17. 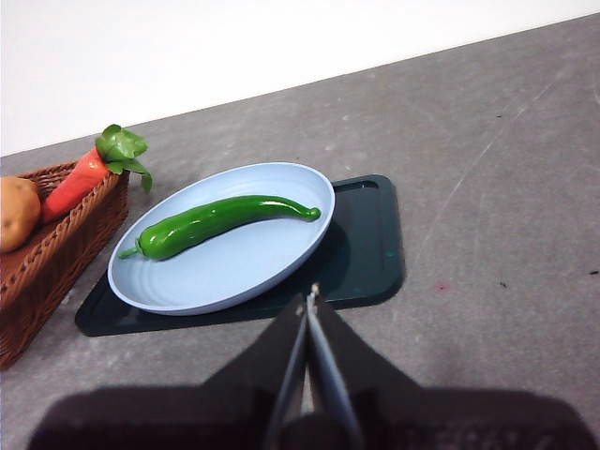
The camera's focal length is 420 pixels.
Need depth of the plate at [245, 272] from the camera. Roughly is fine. 340 mm
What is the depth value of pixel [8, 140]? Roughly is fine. 839 mm
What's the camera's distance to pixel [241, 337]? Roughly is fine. 294 mm
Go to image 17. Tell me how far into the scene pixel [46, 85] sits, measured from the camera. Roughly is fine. 767 mm
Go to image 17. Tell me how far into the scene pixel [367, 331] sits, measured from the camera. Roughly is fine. 268 mm
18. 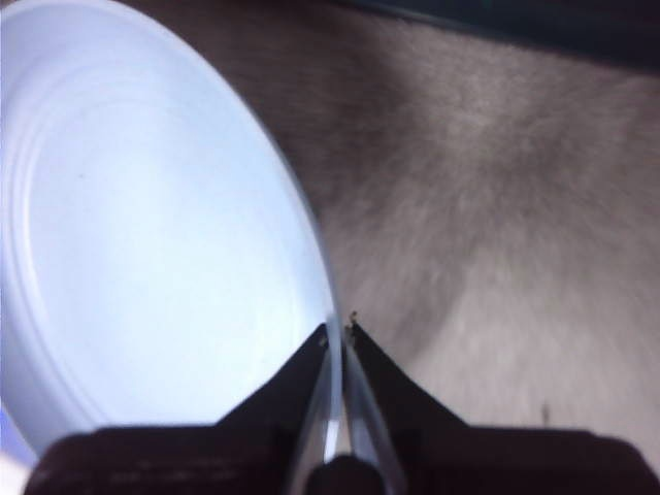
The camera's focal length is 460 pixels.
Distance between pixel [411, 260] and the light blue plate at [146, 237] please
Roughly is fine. 97 mm
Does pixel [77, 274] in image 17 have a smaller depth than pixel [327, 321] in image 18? no
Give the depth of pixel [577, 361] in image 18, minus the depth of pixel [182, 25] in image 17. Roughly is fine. -528 mm
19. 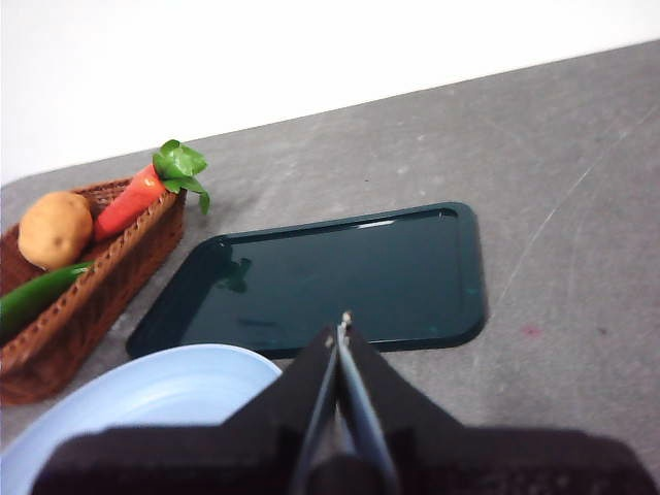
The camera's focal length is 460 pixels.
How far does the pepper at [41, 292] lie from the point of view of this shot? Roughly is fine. 418 mm
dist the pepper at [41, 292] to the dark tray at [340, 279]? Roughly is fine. 274 mm
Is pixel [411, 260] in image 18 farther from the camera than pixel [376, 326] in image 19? no
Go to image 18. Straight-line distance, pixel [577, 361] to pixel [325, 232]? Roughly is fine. 97 mm
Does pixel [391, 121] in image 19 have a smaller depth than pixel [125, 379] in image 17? no
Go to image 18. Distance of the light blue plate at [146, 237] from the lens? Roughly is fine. 171 mm
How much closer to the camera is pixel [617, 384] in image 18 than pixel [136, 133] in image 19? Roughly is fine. 673 mm
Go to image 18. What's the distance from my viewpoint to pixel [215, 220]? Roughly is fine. 157 mm
